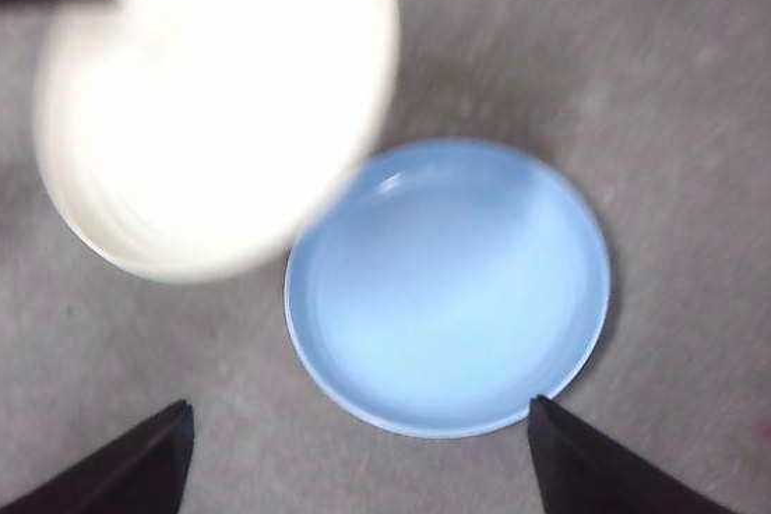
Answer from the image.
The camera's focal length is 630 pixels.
how far is the hand from the blue plate near [447, 294] at the finger tips
Tell me briefly.
Distance from the fingertips to the blue plate near [447, 294]: 29.3cm.

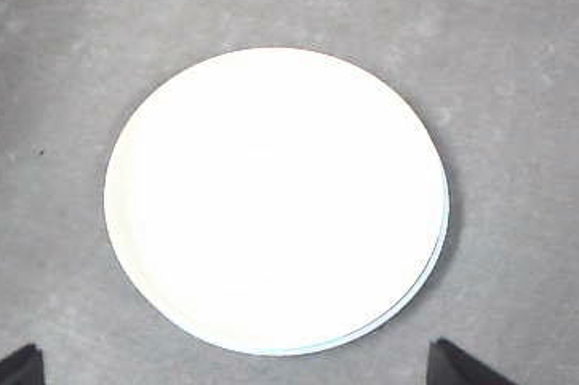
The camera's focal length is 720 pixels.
how far is the hand from the white plate near [277, 195] at the finger tips
Tell me briefly.
Distance from the fingertips to the white plate near [277, 195]: 34.2cm.

